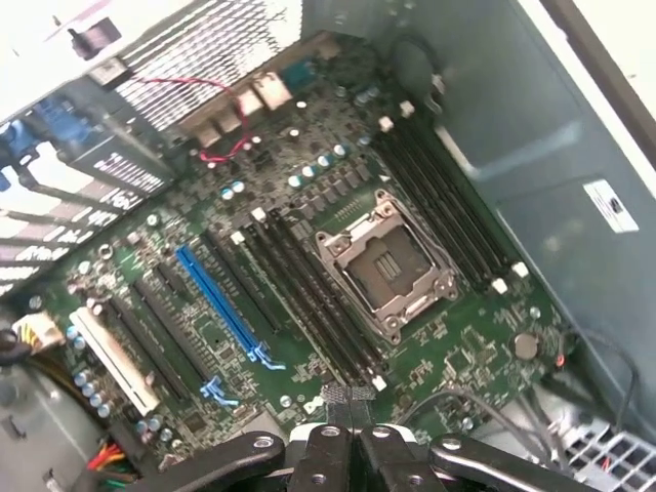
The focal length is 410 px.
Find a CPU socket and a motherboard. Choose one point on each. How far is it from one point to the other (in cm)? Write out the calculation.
CPU socket: pixel (385, 261), depth ≈ 30.6 cm
Motherboard: pixel (335, 255), depth ≈ 29.9 cm
Difference in the image plane ≈ 3.8 cm
Depth difference = 30.6 - 29.9 = 0.7 cm
Distance = √(difference in the image plane² + depth difference²) = √(3.8² + 0.7²) = 3.9 cm
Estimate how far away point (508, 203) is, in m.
0.289
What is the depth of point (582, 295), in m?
0.280
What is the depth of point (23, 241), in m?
0.228
